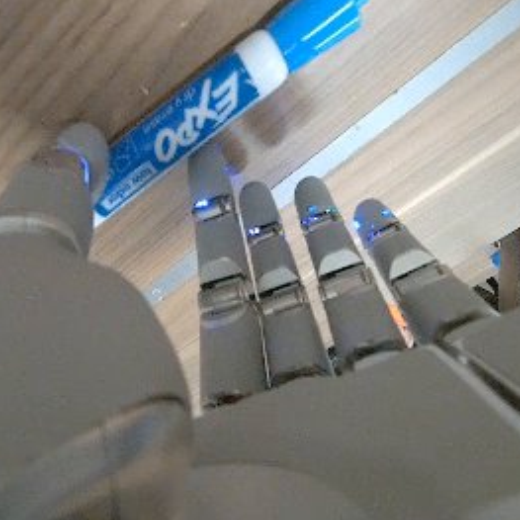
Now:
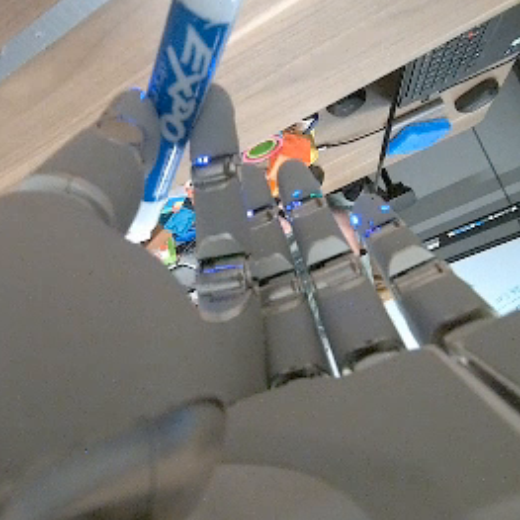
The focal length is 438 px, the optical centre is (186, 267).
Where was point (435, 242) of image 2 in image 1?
out of view
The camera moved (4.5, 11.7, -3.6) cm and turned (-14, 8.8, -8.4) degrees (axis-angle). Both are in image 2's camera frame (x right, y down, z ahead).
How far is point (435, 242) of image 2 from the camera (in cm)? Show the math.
In image 1: out of view, so can't triangulate
Depth by eye ≈ 173.3 cm
